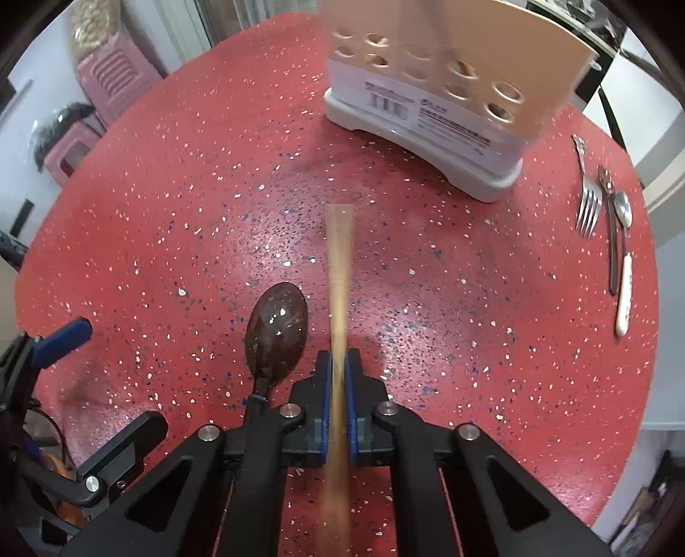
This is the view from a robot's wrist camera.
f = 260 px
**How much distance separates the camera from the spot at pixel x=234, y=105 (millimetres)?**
191 millimetres

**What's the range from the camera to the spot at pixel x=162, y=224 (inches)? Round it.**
6 inches

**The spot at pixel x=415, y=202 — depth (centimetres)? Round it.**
15 centimetres

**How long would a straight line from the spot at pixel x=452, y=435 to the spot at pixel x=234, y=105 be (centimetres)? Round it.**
29 centimetres

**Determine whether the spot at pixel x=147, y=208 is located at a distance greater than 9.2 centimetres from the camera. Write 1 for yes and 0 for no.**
1

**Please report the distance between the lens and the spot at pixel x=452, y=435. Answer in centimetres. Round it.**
6 centimetres

